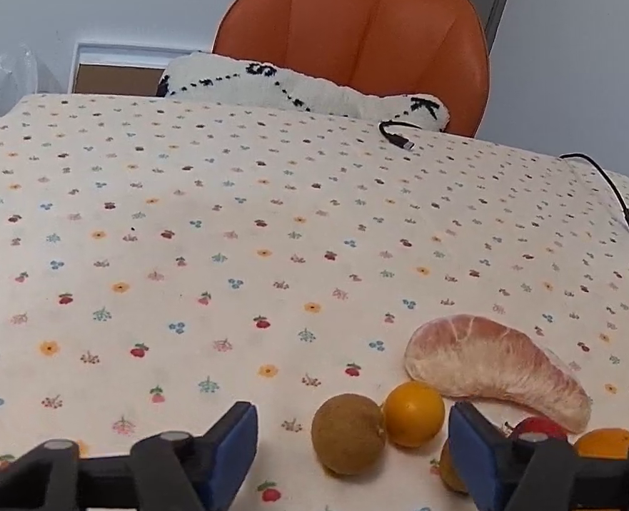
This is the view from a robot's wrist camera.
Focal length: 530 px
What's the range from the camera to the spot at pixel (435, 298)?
Looks like 27.2 centimeters.

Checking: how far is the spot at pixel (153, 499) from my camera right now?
Looks like 7.6 centimeters.

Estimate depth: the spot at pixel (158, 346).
Depth: 20.4 centimeters.

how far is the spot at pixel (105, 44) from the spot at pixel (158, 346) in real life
Looks like 155.0 centimeters.

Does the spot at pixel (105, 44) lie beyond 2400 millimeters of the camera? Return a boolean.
false

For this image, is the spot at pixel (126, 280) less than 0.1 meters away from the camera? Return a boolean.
false

